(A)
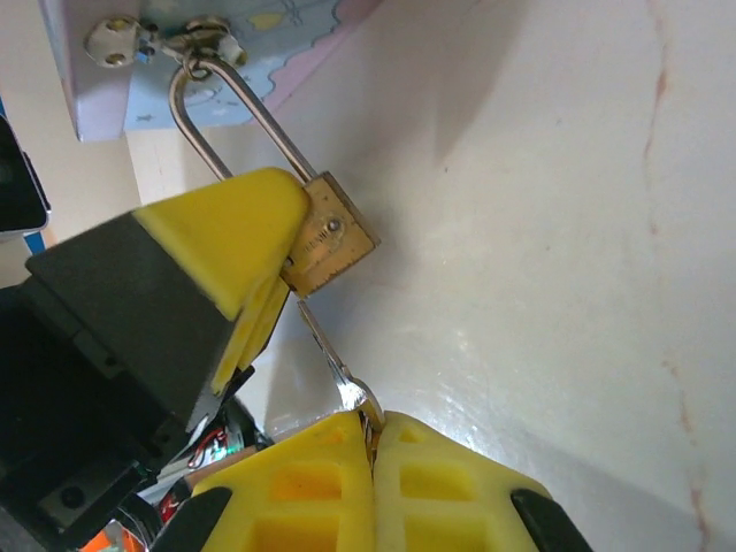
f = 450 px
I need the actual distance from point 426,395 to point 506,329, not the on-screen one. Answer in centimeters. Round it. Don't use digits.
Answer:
Five centimetres
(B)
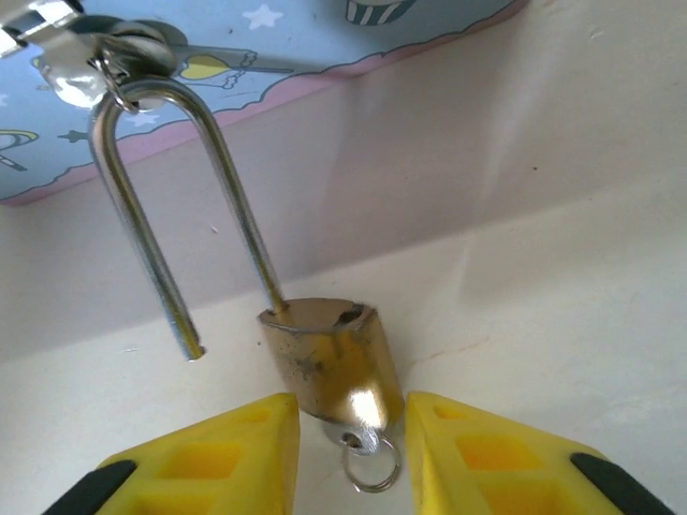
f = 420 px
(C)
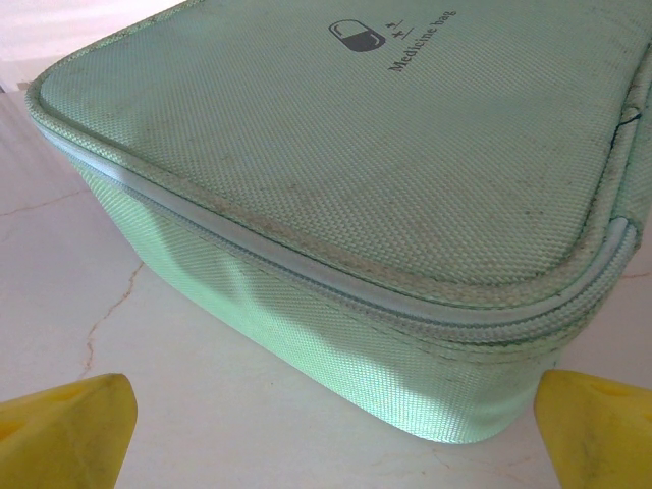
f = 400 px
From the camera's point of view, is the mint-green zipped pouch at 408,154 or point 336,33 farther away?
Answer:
Point 336,33
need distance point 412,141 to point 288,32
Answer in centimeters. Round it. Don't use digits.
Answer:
Eleven centimetres
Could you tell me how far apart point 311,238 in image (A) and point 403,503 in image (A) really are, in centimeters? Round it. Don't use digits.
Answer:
Eight centimetres
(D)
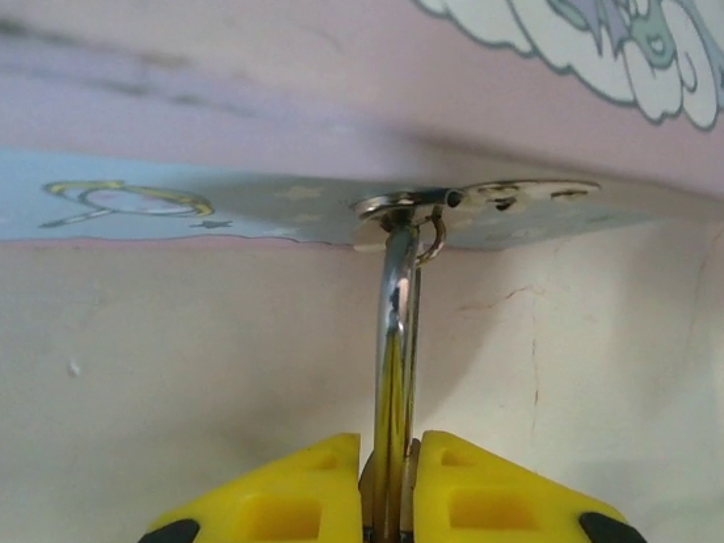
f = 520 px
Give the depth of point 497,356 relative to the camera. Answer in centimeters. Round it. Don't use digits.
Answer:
Sixteen centimetres
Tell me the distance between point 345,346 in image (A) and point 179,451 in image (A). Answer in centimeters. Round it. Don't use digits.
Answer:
Eight centimetres
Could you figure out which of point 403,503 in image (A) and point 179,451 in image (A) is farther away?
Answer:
Point 179,451 in image (A)
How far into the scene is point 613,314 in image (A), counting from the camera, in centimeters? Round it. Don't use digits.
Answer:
Nine centimetres
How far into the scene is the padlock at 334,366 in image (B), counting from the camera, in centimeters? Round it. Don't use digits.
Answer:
Nine centimetres
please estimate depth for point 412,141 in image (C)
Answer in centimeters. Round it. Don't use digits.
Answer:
Twelve centimetres
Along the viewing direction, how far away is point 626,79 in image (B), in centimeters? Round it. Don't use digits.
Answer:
Nine centimetres
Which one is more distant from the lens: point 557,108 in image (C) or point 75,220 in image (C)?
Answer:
Point 75,220 in image (C)
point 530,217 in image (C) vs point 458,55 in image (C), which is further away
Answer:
Point 458,55 in image (C)
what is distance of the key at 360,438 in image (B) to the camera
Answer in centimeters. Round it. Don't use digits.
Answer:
Ten centimetres
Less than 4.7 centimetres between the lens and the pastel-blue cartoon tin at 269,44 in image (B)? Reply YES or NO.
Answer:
NO
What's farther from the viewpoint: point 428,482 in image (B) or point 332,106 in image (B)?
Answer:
Point 332,106 in image (B)
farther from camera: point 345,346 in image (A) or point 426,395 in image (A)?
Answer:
Point 345,346 in image (A)
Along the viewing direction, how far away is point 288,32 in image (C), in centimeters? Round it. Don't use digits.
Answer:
Nineteen centimetres
